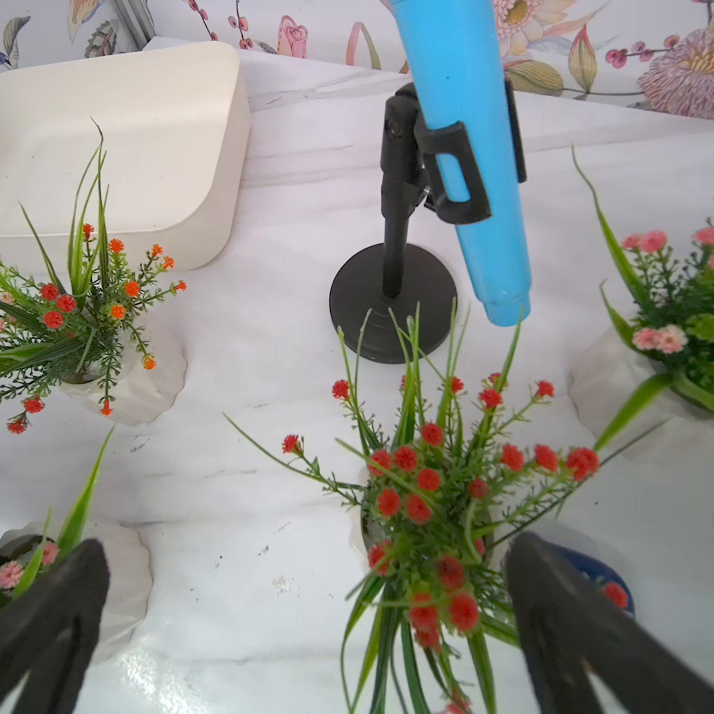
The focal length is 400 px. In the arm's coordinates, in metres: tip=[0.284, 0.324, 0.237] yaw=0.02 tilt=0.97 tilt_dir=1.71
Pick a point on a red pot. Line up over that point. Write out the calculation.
Red pot: at (423, 494)
Going straight down, the gripper lands at: (358, 573)
Error right in the image ≈ 0.037 m
Error up in the image ≈ 0.025 m
Image right, in the arm's axes = (cos(yaw), sin(yaw)) = (cos(0.02), sin(0.02)) = (1.000, 0.020)
Image up, in the arm's axes = (-sin(yaw), cos(yaw)) = (-0.020, 1.000)
Move = error right × image right + error up × image up = 0.037 × (1.000, 0.020) + 0.025 × (-0.020, 1.000) = (0.036, 0.026) m
Goal = tip + move = (0.284, 0.324) + (0.036, 0.026) = (0.320, 0.350) m
Length of the move = √(0.036² + 0.026²) = 0.044 m
Lined up already (within 0.02 m)? 0.044 ≥ 0.02, so no
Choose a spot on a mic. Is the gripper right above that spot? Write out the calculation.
Mic: at (464, 153)
Going straight down, the gripper lands at: (358, 573)
Error right in the image ≈ 0.068 m
Error up in the image ≈ 0.150 m
Image right, in the arm's axes = (cos(yaw), sin(yaw)) = (cos(0.02), sin(0.02)) = (1.000, 0.020)
Image up, in the arm's axes = (-sin(yaw), cos(yaw)) = (-0.020, 1.000)
Move = error right × image right + error up × image up = 0.068 × (1.000, 0.020) + 0.150 × (-0.020, 1.000) = (0.065, 0.151) m
Goal = tip + move = (0.284, 0.324) + (0.065, 0.151) = (0.349, 0.475) m
Length of the move = √(0.065² + 0.151²) = 0.164 m
Lined up (within 0.02 m)? 0.164 ≥ 0.02, so no
